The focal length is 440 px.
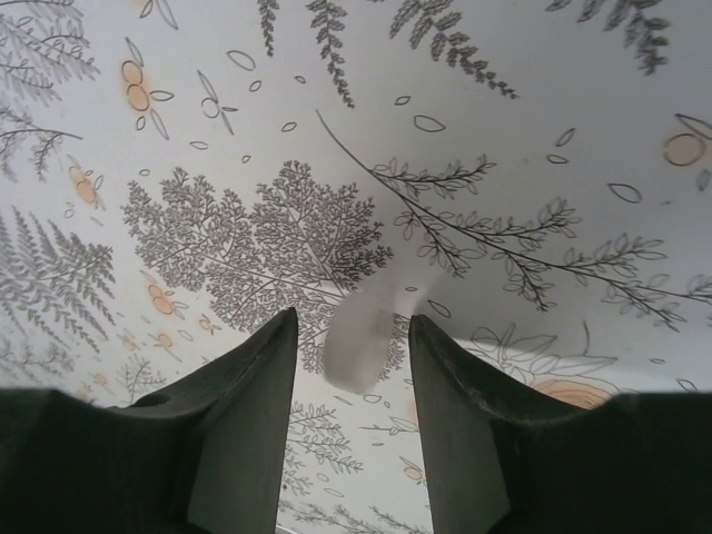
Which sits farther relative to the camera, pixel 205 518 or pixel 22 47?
pixel 22 47

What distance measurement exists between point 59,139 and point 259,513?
0.560 feet

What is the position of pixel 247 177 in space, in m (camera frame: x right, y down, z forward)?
(-0.038, -0.030, 0.150)

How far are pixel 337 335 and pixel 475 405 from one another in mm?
98

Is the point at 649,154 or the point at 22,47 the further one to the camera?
the point at 22,47

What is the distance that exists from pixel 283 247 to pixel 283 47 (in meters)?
0.066

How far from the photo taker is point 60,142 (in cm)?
18.0

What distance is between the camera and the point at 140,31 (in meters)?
0.139

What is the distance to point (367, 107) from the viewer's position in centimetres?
12.1

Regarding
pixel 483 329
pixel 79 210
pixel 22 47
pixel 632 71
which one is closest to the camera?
pixel 632 71

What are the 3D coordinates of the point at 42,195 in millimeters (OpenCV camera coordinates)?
(-148, -33, 204)

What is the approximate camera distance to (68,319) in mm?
253

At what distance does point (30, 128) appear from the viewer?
7.23 inches

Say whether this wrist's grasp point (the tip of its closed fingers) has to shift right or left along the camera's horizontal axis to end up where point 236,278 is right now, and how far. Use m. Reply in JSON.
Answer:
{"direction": "left", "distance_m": 0.048}

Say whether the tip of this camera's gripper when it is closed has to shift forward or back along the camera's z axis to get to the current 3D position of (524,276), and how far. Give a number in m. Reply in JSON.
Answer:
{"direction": "back", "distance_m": 0.023}

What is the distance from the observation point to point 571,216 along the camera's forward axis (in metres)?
0.113

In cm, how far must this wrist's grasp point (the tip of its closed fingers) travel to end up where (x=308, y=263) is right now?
2.7

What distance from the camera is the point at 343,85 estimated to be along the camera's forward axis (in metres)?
0.121

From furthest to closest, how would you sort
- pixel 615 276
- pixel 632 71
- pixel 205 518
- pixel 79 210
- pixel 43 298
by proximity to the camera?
pixel 43 298, pixel 79 210, pixel 615 276, pixel 632 71, pixel 205 518

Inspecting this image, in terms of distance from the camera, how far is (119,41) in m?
0.144

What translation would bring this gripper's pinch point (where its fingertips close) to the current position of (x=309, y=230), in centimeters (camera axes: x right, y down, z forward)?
(-1.5, -3.1, 0.1)

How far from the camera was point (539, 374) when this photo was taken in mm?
141

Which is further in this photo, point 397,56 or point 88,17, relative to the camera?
point 88,17

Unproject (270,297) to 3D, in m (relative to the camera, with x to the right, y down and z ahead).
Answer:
(-0.035, 0.013, 0.174)

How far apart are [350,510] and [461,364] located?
0.564ft

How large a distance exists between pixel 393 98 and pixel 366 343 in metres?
0.085

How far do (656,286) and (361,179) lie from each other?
8.6 cm
